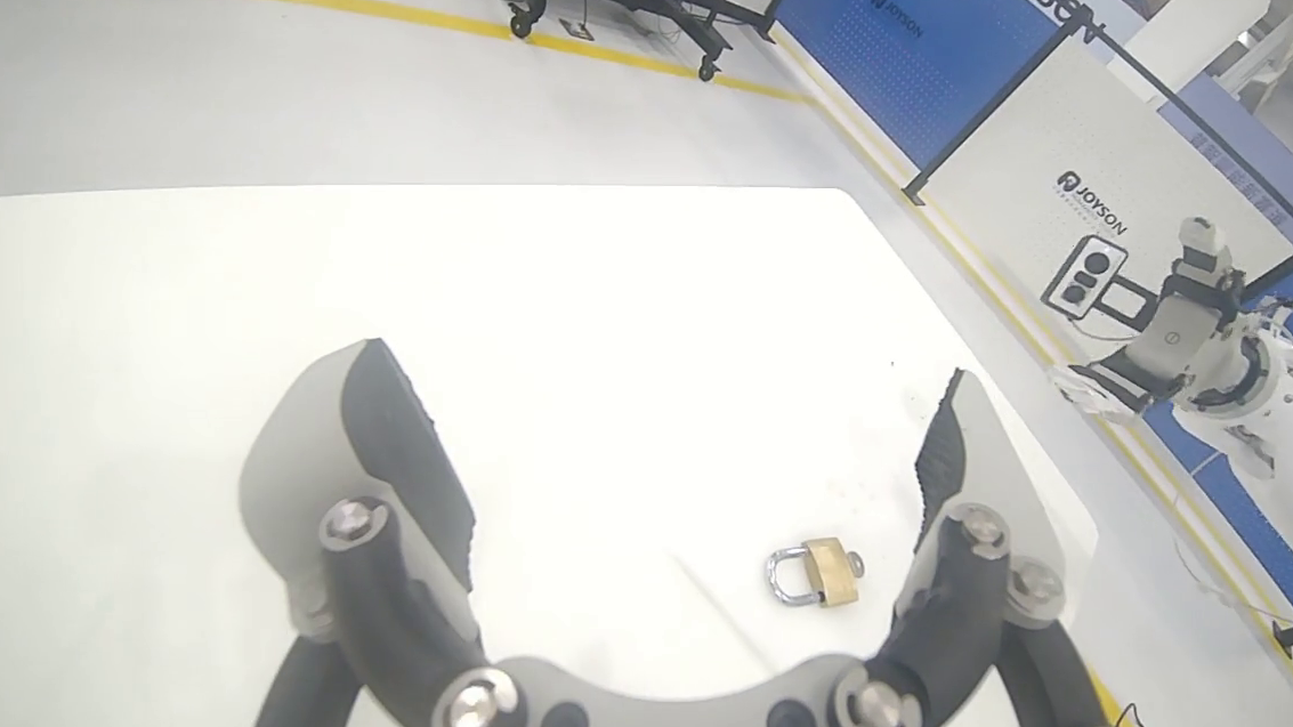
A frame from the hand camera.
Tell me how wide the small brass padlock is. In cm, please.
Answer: approx. 4cm
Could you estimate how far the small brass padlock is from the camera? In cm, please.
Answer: approx. 39cm
